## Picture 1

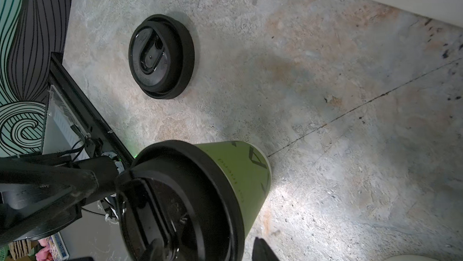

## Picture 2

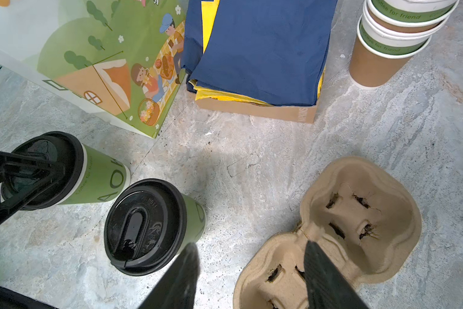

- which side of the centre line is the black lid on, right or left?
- left
